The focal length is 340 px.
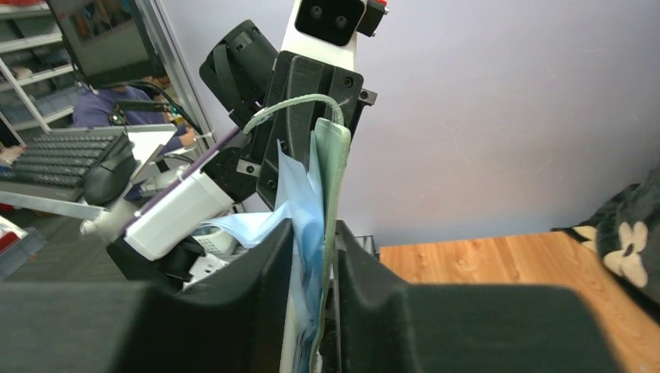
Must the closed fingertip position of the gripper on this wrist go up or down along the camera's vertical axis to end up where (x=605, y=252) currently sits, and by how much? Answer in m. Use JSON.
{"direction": "down", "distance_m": 0.097}

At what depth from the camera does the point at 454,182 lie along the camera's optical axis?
704 millimetres

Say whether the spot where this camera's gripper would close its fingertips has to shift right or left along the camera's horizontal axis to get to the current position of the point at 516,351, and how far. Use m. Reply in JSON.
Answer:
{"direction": "right", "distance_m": 0.023}

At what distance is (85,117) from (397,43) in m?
1.12

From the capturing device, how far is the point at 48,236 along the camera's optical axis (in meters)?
3.04

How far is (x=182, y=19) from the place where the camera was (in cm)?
60.3

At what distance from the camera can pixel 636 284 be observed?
49.1 centimetres

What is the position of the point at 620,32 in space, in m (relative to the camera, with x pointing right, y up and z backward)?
(0.466, 0.242, -0.527)

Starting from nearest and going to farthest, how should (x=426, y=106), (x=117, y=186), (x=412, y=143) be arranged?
1. (x=117, y=186)
2. (x=426, y=106)
3. (x=412, y=143)

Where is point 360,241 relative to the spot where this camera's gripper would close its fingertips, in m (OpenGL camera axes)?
(0.087, -0.116, -0.651)

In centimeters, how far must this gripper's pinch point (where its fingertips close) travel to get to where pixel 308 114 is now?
9.3

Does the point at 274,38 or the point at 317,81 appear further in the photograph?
the point at 274,38

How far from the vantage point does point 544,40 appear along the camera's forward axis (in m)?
0.55

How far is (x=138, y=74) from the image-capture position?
53.1 cm

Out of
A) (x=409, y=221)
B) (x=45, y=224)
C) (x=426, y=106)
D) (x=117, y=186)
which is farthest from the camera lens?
(x=45, y=224)

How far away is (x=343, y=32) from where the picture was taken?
23.7 centimetres

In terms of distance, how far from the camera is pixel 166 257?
0.47m

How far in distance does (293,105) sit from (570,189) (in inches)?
27.42

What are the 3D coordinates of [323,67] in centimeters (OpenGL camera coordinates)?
(-0.2, 7.9, -22.5)

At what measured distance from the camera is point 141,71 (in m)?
0.52

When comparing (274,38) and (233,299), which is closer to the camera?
(233,299)

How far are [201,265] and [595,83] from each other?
714mm

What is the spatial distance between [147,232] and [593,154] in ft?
2.55

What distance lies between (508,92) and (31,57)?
177.51 inches

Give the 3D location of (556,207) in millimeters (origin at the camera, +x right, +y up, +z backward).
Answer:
(486, -48, -704)

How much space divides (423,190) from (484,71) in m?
0.26

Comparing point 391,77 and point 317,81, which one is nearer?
point 317,81
